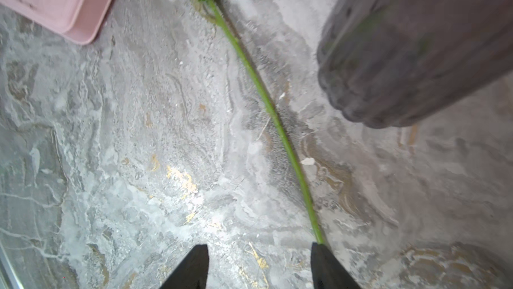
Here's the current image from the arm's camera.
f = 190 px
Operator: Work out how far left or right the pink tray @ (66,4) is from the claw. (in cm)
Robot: 20.0 centimeters left
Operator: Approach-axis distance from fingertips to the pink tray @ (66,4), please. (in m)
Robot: 0.169 meters
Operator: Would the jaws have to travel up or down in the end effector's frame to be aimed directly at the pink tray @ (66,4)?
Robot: up
